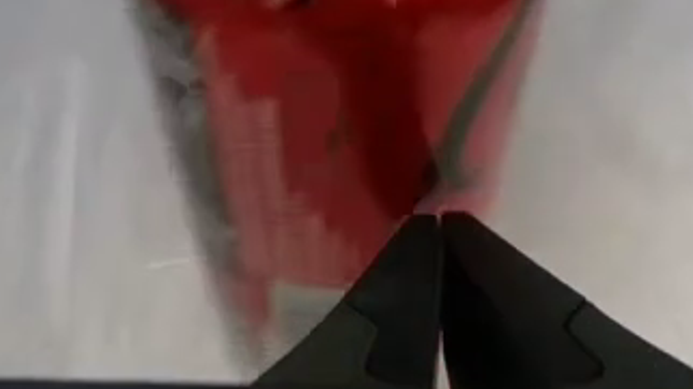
The spot at pixel (33, 82) sits 225 millimeters from the camera.
The spot at pixel (545, 355) lies at roughly 64 millimeters from the camera.
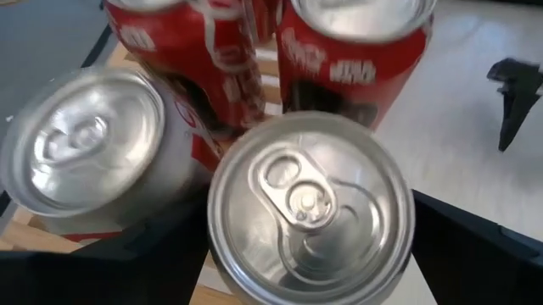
The spot at pixel (154, 73) sits 140 millimeters from the camera.
The spot at pixel (501, 68) lies at roughly 322 millimeters from the camera.
